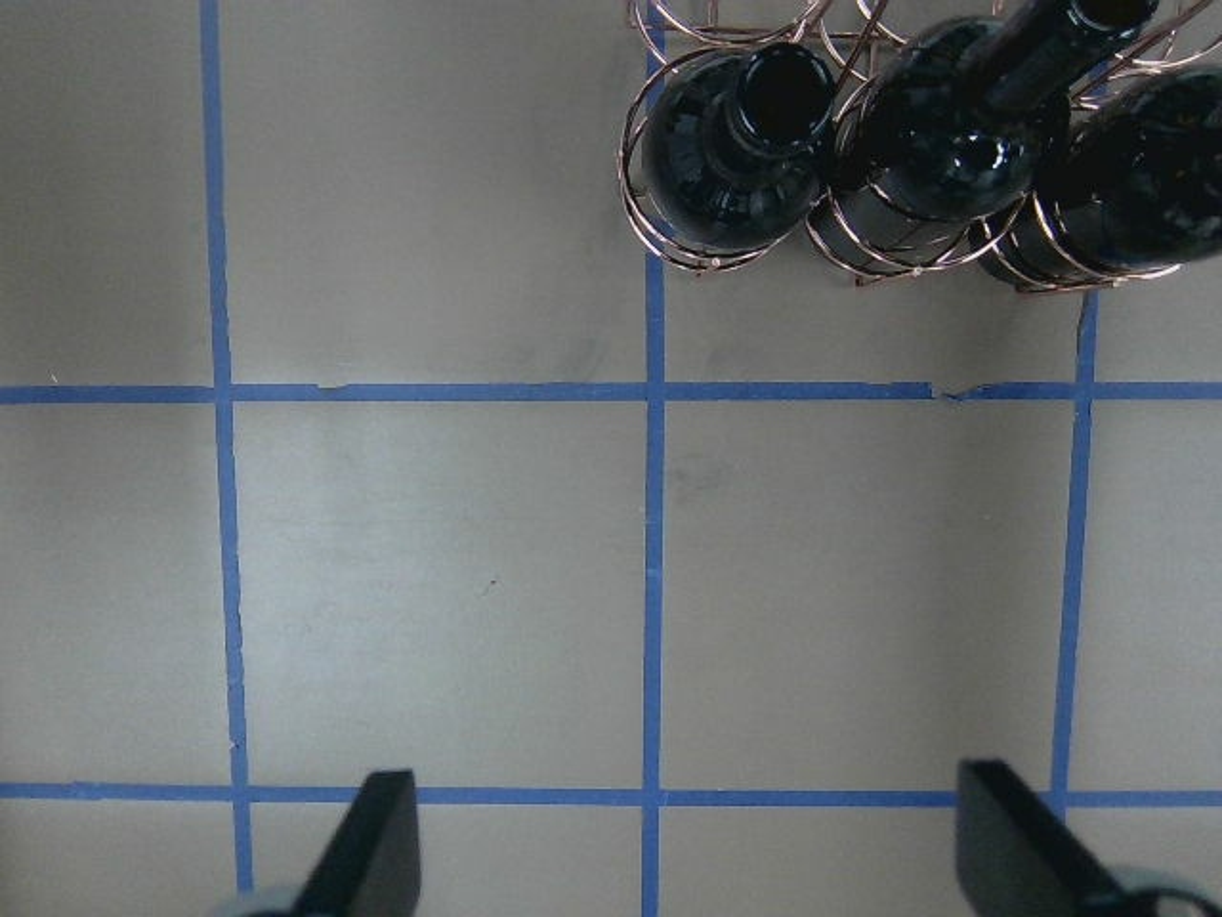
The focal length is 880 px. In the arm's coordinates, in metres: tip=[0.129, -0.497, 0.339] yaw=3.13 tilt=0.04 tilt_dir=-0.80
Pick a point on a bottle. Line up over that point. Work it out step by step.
Bottle: at (957, 128)
Going straight down, the gripper lands at: (655, 522)
Error right in the picture ≈ 0.103 m
Error up in the picture ≈ 0.161 m
Picture right, in the arm's axes = (cos(yaw), sin(yaw)) = (cos(3.13), sin(3.13)) = (-1.000, 0.012)
Picture up, in the arm's axes = (-sin(yaw), cos(yaw)) = (-0.012, -1.000)
Move = error right × picture right + error up × picture up = 0.103 × (-1.000, 0.012) + 0.161 × (-0.012, -1.000) = (-0.105, -0.160) m
Goal = tip + move = (0.129, -0.497) + (-0.105, -0.160) = (0.024, -0.657) m
Distance to move = √((-0.105)² + (-0.160)²) = 0.191 m
Lined up before moving (within 0.02 m)? 0.191 ≥ 0.02, so no
